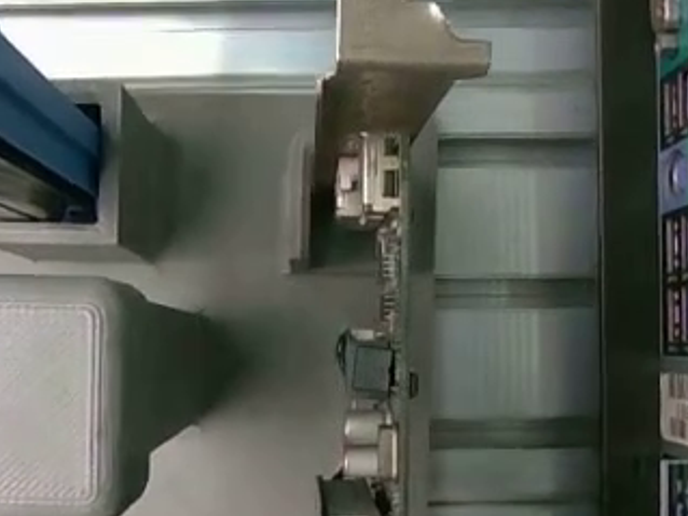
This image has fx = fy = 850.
Q: Depth estimate for the gpu seen at (x=369, y=445), please. Give it in centimeters. Round it. Answer in a sentence.
A: It's about 15 centimetres away.
Q: In this picture, how far from the camera is the spot at pixel (x=287, y=111)? Give it in centimeters. Round it. Tell me briefly.
A: Somewhere near 24 centimetres.
Q: How far into the scene is the spot at pixel (x=169, y=491), counting from the camera? Give it in centimeters. Round it. Answer in a sentence.
A: It's about 23 centimetres away.
Q: what is the distance from camera to the spot at pixel (x=164, y=91) minus the distance to the spot at pixel (x=85, y=314)
Give it in centimeters. Round it. Tell me briefly.
A: 15 centimetres more distance.
